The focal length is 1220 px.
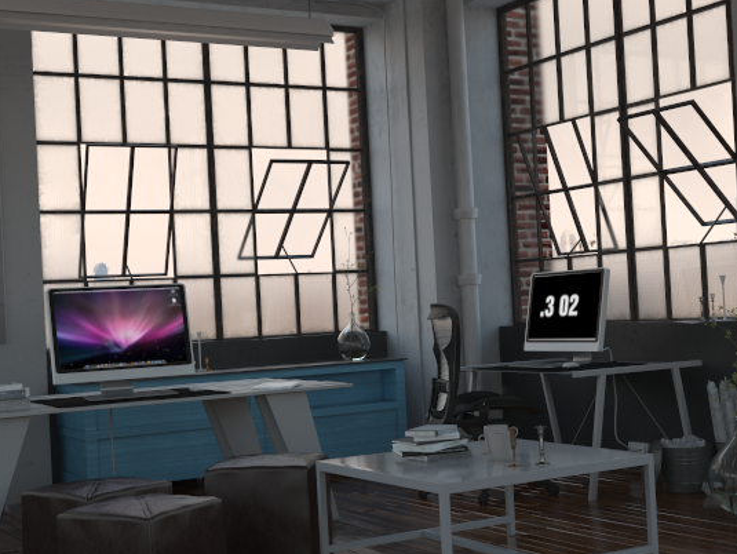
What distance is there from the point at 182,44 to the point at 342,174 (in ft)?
4.68

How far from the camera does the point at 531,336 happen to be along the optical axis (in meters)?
7.39

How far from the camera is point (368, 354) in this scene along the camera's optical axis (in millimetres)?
8888

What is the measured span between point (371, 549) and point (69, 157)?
3803 mm

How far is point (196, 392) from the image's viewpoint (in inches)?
242

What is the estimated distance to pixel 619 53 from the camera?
301 inches

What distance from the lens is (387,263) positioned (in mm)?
8936

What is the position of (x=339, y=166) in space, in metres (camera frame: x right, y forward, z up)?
(-0.20, 8.68, 0.79)

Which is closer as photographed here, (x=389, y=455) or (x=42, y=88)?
(x=389, y=455)

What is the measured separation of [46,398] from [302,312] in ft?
9.11

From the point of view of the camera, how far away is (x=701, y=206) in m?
7.39

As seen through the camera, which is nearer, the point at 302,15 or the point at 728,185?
the point at 728,185

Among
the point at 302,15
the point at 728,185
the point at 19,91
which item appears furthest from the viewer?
the point at 302,15

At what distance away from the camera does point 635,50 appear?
7542 millimetres

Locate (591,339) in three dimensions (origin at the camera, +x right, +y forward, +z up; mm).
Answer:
(1261, 6872, -354)

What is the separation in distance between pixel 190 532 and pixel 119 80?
4523 millimetres

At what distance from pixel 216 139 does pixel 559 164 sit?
2380mm

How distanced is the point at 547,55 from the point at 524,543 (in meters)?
4.01

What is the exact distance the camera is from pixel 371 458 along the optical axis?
202 inches

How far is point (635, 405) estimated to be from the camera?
7.40 metres

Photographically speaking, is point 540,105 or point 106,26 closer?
point 106,26

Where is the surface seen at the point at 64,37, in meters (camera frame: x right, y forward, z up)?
(-1.99, 8.05, 1.56)

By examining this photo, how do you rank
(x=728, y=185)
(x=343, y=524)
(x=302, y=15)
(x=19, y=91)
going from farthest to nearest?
(x=302, y=15) > (x=19, y=91) > (x=728, y=185) > (x=343, y=524)
